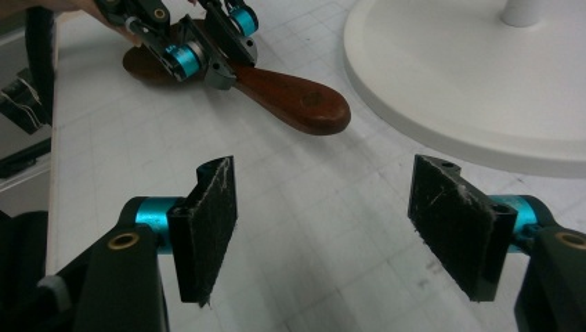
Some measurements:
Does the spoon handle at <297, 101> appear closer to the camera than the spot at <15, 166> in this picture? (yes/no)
yes
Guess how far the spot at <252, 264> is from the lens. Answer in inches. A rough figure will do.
about 5 inches
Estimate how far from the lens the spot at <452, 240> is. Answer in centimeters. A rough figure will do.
about 8 centimeters
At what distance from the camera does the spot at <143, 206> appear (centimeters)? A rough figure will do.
about 7 centimeters
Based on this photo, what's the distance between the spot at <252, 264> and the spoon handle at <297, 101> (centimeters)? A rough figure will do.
about 7 centimeters
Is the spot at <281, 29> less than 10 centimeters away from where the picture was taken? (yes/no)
no
